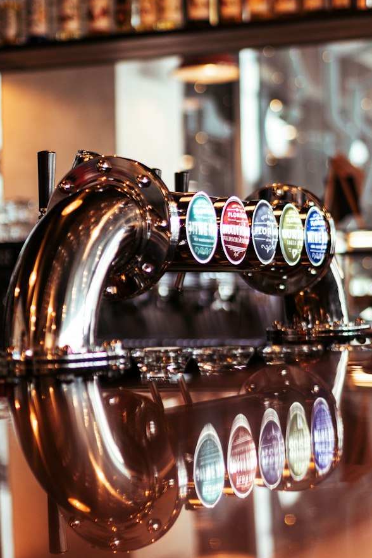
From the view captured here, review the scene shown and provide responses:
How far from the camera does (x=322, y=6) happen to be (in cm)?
321

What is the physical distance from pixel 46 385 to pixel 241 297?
95.5 inches

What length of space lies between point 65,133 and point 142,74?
43 centimetres

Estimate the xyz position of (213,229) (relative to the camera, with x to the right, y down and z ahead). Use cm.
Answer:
(3, -5, 98)

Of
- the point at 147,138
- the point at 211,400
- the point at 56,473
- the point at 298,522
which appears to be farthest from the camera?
the point at 147,138

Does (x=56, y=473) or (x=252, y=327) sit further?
(x=252, y=327)

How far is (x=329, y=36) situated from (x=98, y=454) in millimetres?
2851

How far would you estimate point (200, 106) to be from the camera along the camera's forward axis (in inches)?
260

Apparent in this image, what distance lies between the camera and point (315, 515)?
382 millimetres

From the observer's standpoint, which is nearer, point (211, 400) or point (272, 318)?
point (211, 400)

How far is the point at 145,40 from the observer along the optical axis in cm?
342

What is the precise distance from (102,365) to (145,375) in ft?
0.27

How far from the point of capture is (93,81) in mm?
4288

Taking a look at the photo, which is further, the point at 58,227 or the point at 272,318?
the point at 272,318

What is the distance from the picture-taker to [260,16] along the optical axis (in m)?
3.32

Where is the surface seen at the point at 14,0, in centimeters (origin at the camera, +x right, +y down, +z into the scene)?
(-66, -108, 388)

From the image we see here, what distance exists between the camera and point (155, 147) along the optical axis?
4.45m

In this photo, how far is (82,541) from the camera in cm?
35

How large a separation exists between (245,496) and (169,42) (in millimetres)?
3117

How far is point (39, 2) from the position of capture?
144 inches

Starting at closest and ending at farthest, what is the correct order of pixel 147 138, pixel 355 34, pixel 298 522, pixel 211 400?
1. pixel 298 522
2. pixel 211 400
3. pixel 355 34
4. pixel 147 138

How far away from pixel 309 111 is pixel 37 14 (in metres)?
3.89

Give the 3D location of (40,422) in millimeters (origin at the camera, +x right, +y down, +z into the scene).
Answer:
(-95, 93, 654)
